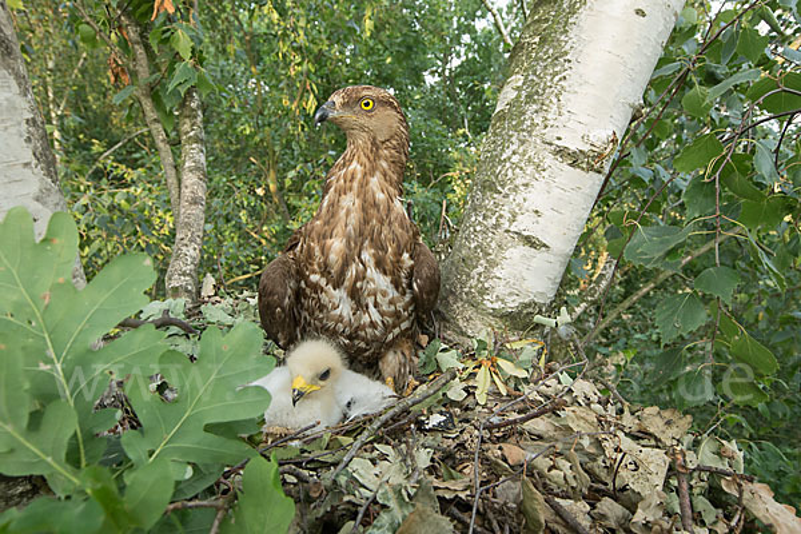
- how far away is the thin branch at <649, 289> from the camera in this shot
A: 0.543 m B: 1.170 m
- B: 1.170 m
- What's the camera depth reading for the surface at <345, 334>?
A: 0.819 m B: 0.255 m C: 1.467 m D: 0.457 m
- A: 0.819 m
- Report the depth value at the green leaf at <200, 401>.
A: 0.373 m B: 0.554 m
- A: 0.373 m
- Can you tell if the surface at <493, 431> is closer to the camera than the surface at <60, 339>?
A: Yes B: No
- B: No
